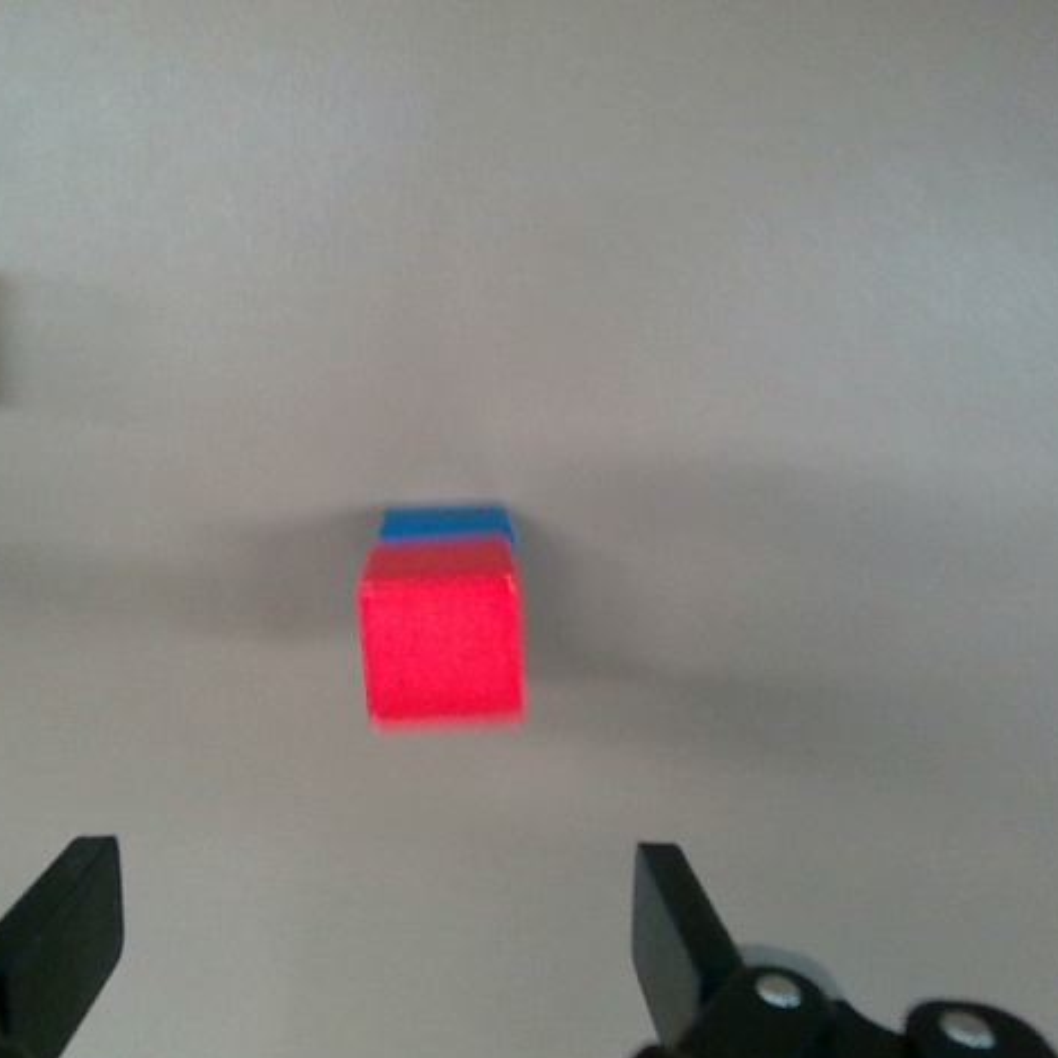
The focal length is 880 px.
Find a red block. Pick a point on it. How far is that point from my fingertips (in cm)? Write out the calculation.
Where the fingertips would meet: pixel (386, 865), depth ≈ 16.4 cm
Red block: pixel (444, 643), depth ≈ 28.1 cm
Ahead = object depth - fingertip depth = 28.1 - 16.4 = 11.7 cm
Right of the fingertips ≈ 1.1 cm
Down from the fingertips ≈ -2.9 cm
Distance = √(ahead² + right² + down²) = √(11.7² + 1.1² + (-2.9)²) = 12.1 cm
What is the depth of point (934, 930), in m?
0.412
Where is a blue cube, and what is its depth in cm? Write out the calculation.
Pixel: (448, 523)
Edges: (383, 519), (512, 528)
Size in the image = √((512 - 383)² + (528 - 519)²) = 129 px
Real size ≈ 5.3 cm
Depth = focal length × real size / size in the image = 880 × 5.3 / 129 = 36.2 cm
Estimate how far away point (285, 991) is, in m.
0.424
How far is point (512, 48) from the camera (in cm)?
31.6
